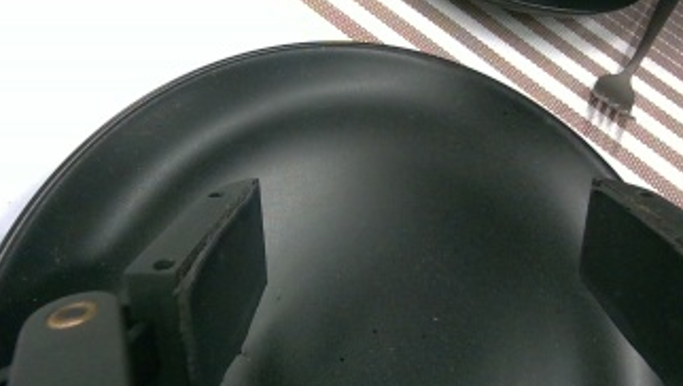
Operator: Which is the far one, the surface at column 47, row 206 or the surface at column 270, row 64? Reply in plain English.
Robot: The surface at column 270, row 64 sits farther back.
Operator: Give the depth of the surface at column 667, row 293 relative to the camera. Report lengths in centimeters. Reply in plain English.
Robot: 7.0 cm from the camera.
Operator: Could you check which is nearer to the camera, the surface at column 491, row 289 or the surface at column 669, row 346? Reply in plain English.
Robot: The surface at column 669, row 346 is the nearer one.
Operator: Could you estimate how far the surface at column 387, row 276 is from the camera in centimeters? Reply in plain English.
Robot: It's about 15.8 cm away.
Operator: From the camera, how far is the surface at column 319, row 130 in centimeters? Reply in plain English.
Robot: The camera is 17.4 cm from the surface at column 319, row 130.
